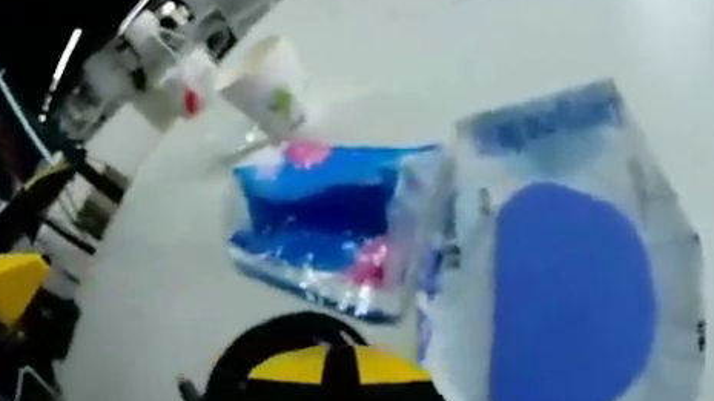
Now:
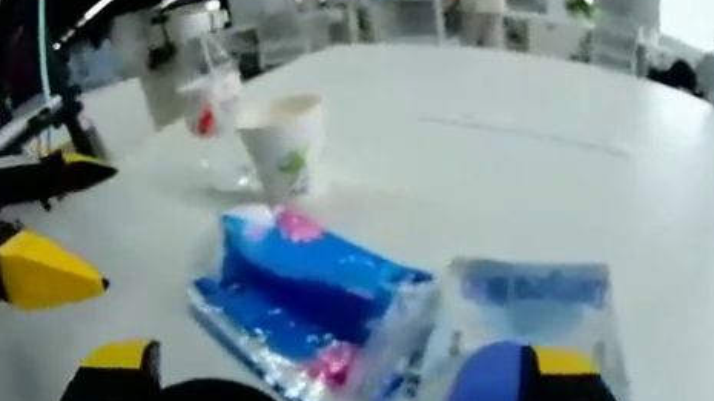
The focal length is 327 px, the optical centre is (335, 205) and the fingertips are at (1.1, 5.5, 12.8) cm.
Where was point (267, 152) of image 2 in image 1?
[253, 100]
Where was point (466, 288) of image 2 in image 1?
[477, 145]
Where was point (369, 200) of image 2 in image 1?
[364, 104]
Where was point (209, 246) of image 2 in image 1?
[232, 203]
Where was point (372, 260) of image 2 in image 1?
[379, 152]
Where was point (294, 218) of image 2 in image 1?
[299, 148]
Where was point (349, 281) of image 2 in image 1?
[355, 175]
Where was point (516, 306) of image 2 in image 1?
[533, 146]
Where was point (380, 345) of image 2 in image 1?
[409, 225]
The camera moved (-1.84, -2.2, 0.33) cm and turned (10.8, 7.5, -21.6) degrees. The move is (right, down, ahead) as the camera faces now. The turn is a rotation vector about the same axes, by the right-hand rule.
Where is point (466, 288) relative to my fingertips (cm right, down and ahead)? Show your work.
Match in image 1: (477, 145)
Lens distortion: small
Corrected for the turn = (477, 145) rotated by (-10.8, -7.5, 21.6) degrees = (429, 253)
Disparity in x = 429 - 466 = -37 px
Pixels from centre = 429 - 335 = 94 px
Depth = (focal length * move right - pixels from centre * move ahead) / disparity = (327 * (-1.84) - 94 * 0.33) / (-37) = (-601.68 - 31.02) / (-37) = -632.7 / (-37) = 17.1 cm
Right of the camera: about 7.4 cm
Down from the camera: about 4.7 cm
Offset = (right, down, depth) - fingertips = (7.4, 4.7, 17.1) - (1.1, 5.5, 12.8) = (6.3, -0.8, 4.3) cm
Between the fingers? no
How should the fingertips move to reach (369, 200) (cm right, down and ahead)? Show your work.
Match in image 1: (364, 104)
Lens distortion: too large to triangulate
Estimated depth: about 27.5 cm
Right of the camera = (x - centre x) * depth / focal length = (369 - 335) * 27.5 / 327 = 2.9 cm
Down from the camera = (y - centre y) * depth / focal length = (200 - 205) * 27.5 / 327 = -0.4 cm
Offset = (right, down, depth) - fingertips = (2.9, -0.4, 27.5) - (1.1, 5.5, 12.8) = (1.8, -5.9, 14.7) cm
Between the fingers? no
